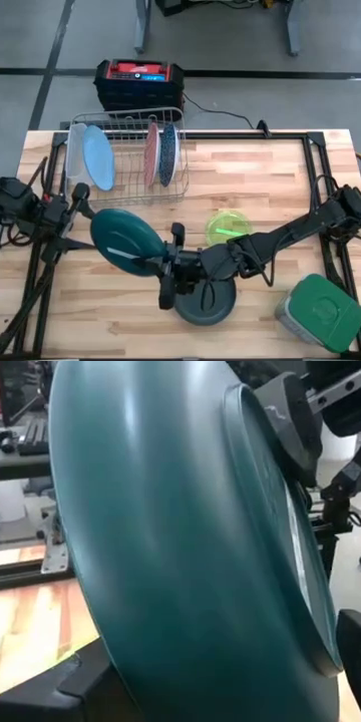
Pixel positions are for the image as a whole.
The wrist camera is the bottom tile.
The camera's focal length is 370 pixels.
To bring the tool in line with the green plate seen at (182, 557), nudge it left.
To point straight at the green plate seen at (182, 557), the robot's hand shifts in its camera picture up.
